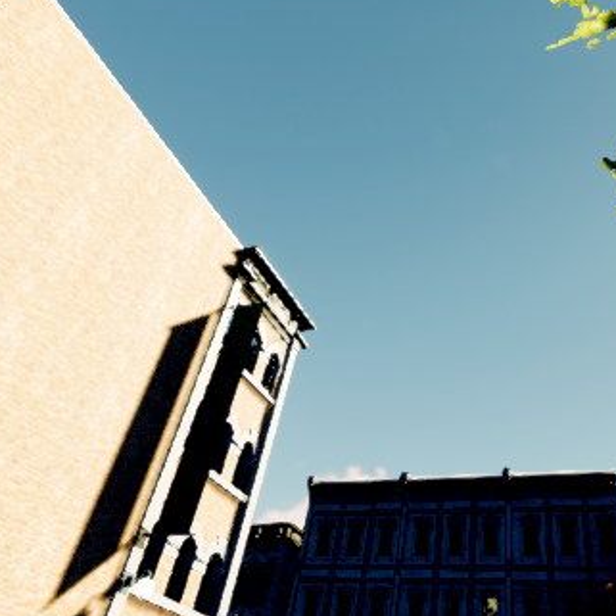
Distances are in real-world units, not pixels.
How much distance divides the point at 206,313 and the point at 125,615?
5.82m

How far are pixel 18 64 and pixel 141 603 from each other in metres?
9.52

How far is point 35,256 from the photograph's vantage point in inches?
425

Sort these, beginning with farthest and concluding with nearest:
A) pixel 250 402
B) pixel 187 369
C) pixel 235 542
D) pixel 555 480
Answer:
pixel 555 480 > pixel 250 402 > pixel 235 542 > pixel 187 369

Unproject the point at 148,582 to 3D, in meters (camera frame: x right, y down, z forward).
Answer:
(-2.50, 4.53, 11.44)

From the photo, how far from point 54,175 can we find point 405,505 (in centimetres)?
2382

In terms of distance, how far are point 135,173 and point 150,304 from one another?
2612 mm

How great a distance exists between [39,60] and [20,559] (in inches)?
310

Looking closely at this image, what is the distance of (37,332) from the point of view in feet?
35.2

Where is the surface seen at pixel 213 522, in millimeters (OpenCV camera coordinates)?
(-1832, 4525, 14208)

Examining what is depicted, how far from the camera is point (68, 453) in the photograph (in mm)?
11050

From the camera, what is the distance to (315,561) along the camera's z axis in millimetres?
30687

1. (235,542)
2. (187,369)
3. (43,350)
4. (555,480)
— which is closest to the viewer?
(43,350)

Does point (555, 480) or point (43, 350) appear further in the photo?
point (555, 480)

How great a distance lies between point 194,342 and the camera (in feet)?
46.0

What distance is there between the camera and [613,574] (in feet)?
78.5

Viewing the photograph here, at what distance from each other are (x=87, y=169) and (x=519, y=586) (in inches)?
926

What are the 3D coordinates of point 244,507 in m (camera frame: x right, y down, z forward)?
(-1.28, 4.51, 15.06)

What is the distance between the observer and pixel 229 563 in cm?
1439

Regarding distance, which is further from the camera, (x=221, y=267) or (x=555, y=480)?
(x=555, y=480)

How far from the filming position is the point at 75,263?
11.5m

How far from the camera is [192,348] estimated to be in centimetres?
1396
